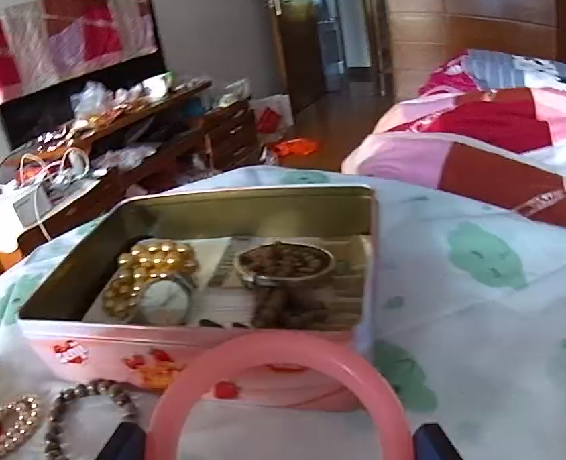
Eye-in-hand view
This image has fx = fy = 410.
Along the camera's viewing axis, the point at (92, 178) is 1.208 metres out.
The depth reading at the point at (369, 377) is 0.114 metres.
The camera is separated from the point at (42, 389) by 0.207 metres.
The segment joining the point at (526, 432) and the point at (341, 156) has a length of 2.201 metres.
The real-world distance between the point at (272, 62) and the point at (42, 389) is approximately 3.117 metres.
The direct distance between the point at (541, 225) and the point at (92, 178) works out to 1.244 metres.
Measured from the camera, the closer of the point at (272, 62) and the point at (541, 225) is the point at (541, 225).
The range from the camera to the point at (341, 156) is 2.271 metres.
